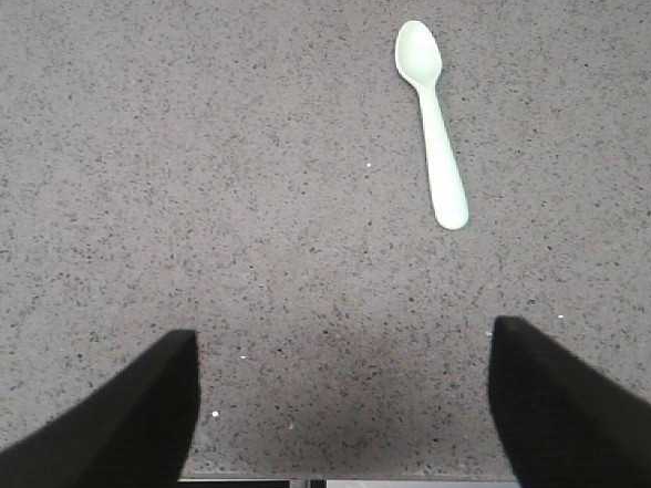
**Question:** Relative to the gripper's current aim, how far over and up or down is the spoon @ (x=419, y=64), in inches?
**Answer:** 2.3 inches right / 1.3 inches up.

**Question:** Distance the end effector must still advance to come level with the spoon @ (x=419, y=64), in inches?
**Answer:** About 11.6 inches.

